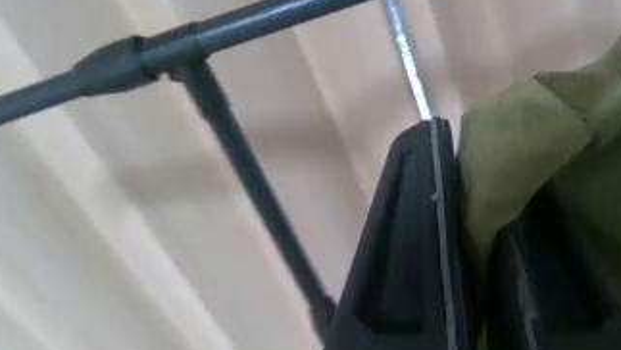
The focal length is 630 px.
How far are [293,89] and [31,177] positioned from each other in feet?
1.003

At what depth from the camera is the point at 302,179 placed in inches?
27.81

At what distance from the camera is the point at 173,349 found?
0.896 meters

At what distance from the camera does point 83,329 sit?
870 millimetres

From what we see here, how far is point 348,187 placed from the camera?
715mm

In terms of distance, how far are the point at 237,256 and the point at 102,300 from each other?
0.194 m

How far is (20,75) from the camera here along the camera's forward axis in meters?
0.642

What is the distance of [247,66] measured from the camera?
62.4cm

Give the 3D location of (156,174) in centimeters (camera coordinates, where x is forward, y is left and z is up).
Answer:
(70.9, 16.3, 0.2)

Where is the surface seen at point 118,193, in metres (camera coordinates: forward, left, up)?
(0.727, 0.208, -0.019)

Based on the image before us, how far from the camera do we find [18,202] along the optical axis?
74.4 cm

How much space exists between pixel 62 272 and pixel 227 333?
0.720 feet

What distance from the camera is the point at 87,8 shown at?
23.08 inches

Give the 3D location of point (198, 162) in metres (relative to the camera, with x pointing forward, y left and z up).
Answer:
(0.686, 0.115, 0.014)

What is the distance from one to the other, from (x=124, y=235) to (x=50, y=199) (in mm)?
87

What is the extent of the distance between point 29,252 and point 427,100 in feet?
1.646

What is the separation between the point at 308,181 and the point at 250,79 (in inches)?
5.49

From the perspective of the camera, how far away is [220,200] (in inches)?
28.38
